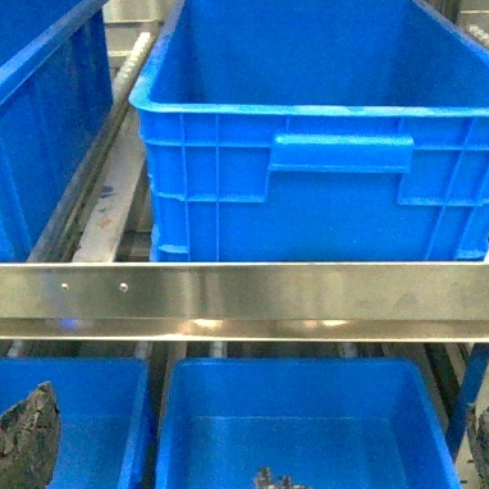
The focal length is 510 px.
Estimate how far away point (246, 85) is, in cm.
78.9
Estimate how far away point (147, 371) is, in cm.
86.8
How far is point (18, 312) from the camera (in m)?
0.47
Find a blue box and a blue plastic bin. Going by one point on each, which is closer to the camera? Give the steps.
Blue box: at (347, 426), depth ≈ 89.5 cm
Blue plastic bin: at (402, 177), depth ≈ 41.8 cm
Comparison: 41.8 < 89.5
Answer: blue plastic bin
